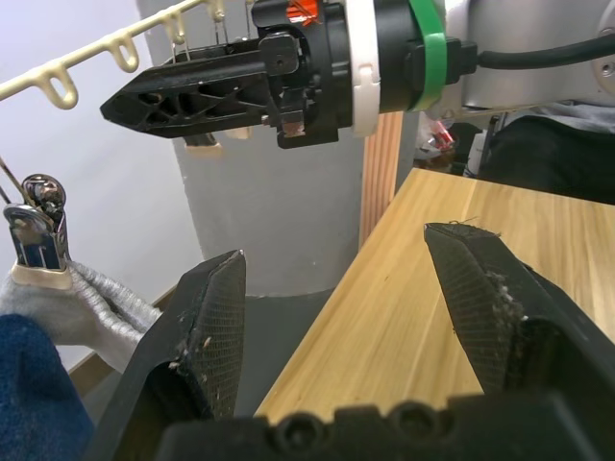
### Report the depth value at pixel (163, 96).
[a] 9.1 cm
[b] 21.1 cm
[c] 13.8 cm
c

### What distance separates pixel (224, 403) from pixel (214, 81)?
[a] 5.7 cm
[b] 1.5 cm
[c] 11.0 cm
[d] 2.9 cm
c

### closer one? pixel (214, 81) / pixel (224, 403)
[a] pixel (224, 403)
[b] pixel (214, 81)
a

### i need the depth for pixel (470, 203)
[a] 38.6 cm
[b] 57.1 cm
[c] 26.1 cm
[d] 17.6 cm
b

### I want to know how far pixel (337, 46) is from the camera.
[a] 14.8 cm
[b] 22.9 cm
a

